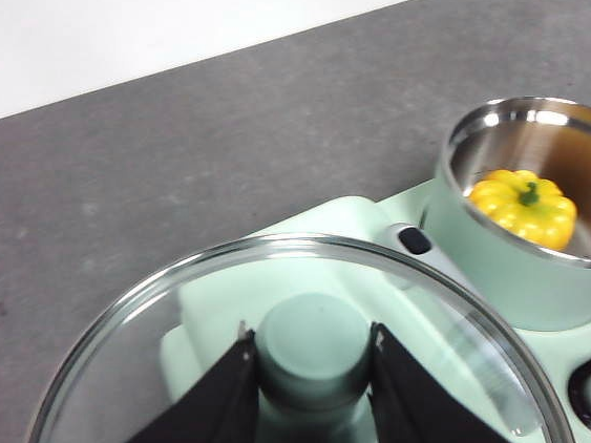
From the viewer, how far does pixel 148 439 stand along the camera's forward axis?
7.6 cm

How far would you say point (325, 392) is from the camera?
0.343 ft

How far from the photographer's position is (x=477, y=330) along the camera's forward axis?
6.62 inches

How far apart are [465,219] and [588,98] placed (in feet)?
1.378

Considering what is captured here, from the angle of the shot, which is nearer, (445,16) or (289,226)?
(289,226)

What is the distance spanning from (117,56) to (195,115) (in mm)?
126

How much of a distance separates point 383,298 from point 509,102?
0.782 ft

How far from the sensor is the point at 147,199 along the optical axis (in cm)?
49.5

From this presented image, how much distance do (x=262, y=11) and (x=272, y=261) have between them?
0.556 m

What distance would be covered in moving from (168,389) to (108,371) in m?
0.021

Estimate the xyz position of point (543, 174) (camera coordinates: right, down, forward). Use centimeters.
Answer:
(19.8, -3.7, 37.7)

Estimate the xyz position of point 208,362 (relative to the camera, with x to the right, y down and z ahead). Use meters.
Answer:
(-0.031, 0.050, 0.171)

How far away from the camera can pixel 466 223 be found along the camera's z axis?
30.1 cm

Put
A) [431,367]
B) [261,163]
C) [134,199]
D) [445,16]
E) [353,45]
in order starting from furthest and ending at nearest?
[445,16] → [353,45] → [261,163] → [134,199] → [431,367]

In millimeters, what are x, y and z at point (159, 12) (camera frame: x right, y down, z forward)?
(-164, -252, 588)

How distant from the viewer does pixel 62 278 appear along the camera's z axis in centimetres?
43.4

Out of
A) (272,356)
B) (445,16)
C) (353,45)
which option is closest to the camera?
(272,356)

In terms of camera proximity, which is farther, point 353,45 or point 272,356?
point 353,45

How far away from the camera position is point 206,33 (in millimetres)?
636

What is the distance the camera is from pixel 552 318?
315 millimetres

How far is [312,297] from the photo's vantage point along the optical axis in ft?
0.406

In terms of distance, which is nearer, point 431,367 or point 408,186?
point 431,367

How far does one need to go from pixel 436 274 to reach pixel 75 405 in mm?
132
